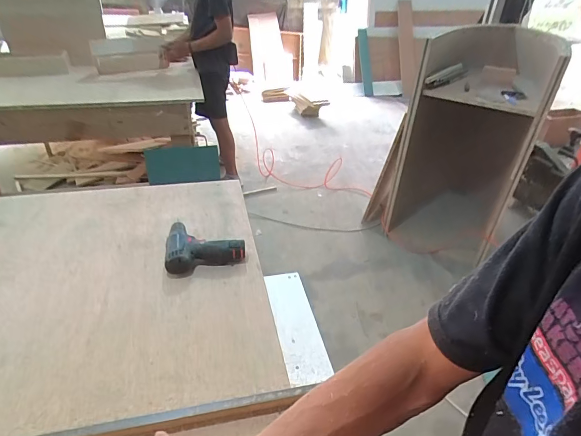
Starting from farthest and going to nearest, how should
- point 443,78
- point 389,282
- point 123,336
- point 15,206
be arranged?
point 389,282 > point 443,78 > point 15,206 > point 123,336

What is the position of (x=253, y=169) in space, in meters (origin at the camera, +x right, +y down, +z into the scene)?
(-0.284, -0.365, 2.895)

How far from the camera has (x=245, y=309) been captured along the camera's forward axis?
0.803 m

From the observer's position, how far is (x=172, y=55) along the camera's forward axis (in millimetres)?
2224

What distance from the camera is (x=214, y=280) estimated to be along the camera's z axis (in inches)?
34.39

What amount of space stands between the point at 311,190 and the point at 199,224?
1.824 meters

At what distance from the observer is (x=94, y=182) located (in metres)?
2.600

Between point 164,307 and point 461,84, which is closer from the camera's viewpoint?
point 164,307

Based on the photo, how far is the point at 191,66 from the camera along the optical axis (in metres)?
2.425

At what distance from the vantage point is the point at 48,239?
0.952 meters

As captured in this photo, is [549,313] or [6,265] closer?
[549,313]

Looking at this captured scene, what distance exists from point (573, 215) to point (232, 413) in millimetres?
537

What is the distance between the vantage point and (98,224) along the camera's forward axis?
3.330ft

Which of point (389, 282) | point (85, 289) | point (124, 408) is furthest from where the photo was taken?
point (389, 282)

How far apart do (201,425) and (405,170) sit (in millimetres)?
1722

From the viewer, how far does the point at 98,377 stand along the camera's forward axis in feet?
2.198

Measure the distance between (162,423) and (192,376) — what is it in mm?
106

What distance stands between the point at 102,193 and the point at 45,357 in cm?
56.7

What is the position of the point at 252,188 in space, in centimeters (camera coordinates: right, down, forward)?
(-26.5, -20.4, 266.7)

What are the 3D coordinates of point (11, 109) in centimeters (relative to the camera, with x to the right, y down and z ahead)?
(-120.1, -46.5, 164.3)

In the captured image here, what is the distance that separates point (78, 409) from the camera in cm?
62.2

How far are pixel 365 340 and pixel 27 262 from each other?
1331 millimetres

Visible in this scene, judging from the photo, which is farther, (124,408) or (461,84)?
(461,84)
